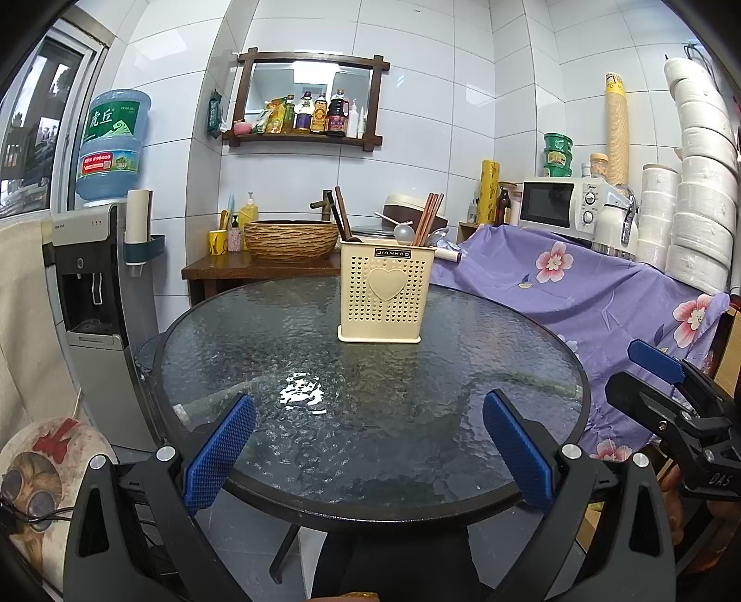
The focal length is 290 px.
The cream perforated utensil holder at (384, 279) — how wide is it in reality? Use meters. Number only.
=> 0.131
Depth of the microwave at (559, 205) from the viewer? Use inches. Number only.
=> 35.4
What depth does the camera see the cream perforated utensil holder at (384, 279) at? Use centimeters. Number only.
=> 41.6
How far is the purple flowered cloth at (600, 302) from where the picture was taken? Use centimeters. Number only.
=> 62.4
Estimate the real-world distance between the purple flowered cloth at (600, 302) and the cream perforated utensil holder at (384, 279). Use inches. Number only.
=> 26.8
